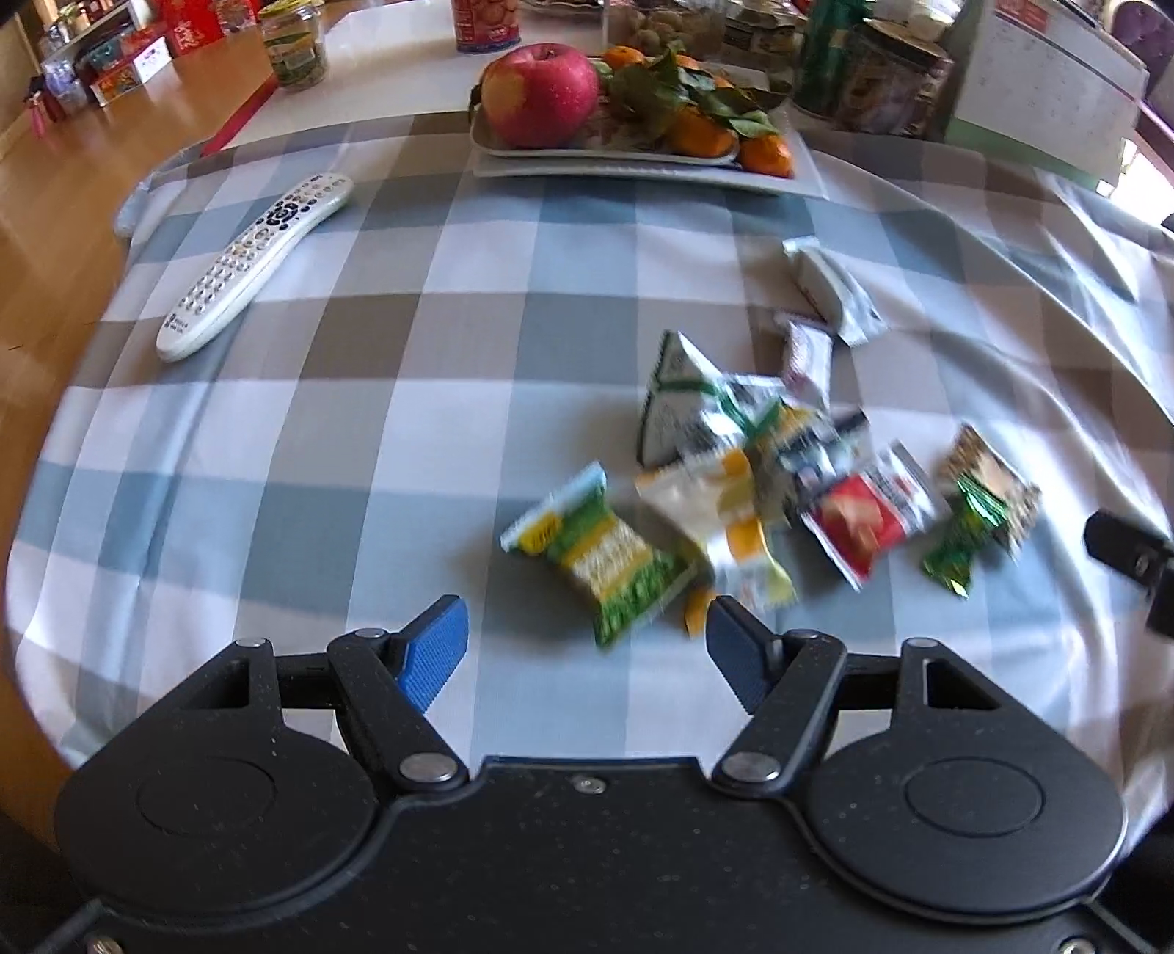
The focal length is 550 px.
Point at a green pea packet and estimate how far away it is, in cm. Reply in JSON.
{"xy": [629, 581], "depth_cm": 21.3}
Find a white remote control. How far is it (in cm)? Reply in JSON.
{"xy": [263, 246], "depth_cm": 28.8}
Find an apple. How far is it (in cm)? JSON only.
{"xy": [540, 91], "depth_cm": 26.5}
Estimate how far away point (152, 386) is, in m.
0.274
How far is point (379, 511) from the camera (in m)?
0.244
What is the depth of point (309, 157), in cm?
36.9
